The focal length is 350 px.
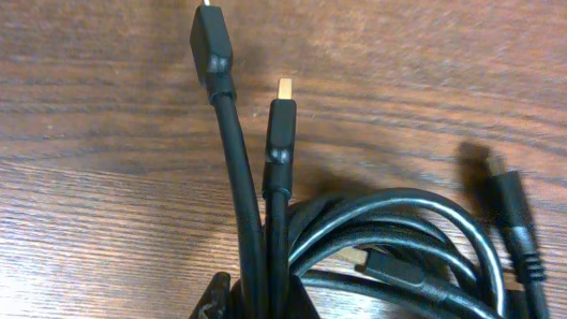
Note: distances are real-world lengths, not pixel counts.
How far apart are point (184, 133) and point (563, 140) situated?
145 millimetres

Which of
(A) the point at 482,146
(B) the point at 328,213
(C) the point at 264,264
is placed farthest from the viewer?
(A) the point at 482,146

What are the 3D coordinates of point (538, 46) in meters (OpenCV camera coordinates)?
(0.097, -0.043, 0.138)

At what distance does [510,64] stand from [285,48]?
86 millimetres

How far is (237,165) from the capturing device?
0.086 meters

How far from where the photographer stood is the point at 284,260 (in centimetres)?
8.7

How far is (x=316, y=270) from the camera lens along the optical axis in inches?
4.51

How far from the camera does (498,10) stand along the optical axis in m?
0.135

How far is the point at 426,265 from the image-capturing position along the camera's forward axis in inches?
4.93

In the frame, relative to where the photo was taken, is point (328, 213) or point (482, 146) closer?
point (328, 213)

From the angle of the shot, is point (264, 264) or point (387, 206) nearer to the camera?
point (264, 264)

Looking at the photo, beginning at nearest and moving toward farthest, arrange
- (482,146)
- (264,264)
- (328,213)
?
1. (264,264)
2. (328,213)
3. (482,146)

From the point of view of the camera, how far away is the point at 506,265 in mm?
138

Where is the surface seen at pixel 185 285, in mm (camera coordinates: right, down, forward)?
(-36, 47, 126)

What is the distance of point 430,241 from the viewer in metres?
0.122

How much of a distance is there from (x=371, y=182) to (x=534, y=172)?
0.065m

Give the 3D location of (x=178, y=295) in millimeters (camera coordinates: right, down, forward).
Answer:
(-39, 51, 126)

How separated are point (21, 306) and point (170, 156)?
7.8 cm

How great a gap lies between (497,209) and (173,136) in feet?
0.405

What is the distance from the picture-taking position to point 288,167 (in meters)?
0.095

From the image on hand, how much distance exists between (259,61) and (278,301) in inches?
3.24

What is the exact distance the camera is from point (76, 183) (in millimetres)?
120

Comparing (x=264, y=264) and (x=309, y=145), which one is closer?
(x=264, y=264)
